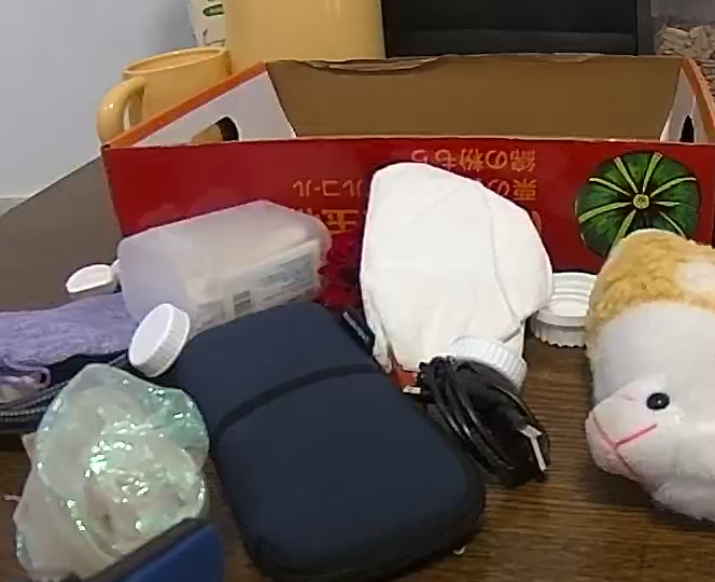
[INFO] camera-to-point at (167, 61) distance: 72.1 centimeters
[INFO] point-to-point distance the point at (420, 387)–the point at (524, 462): 4.6 centimeters
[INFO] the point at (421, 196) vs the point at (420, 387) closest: The point at (420, 387)
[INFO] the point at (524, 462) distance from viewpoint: 25.0 centimeters
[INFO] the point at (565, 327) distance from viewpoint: 32.2 centimeters
